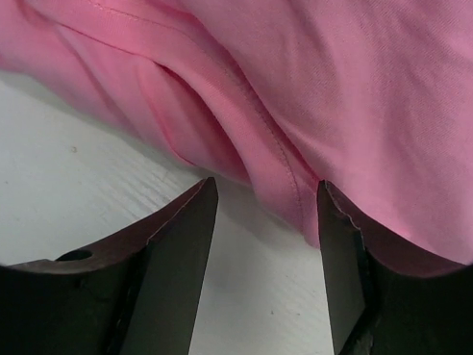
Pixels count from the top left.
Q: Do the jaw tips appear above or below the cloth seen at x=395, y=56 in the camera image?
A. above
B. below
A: B
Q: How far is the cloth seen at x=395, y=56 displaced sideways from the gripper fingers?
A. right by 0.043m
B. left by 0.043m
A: A
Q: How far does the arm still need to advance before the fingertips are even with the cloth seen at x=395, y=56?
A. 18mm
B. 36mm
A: A
